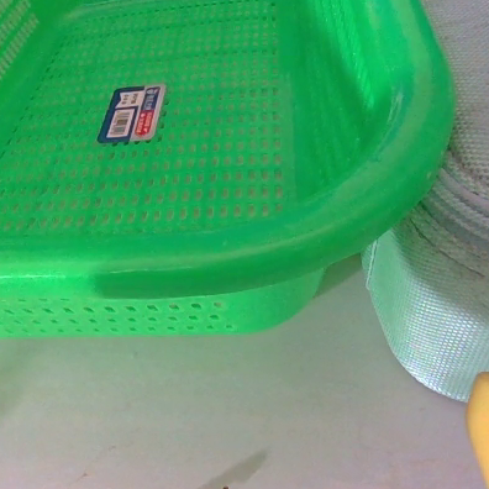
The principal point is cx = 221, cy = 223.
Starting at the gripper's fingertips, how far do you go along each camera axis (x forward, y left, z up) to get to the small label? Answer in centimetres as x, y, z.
(20.4, 5.5, 10.4)
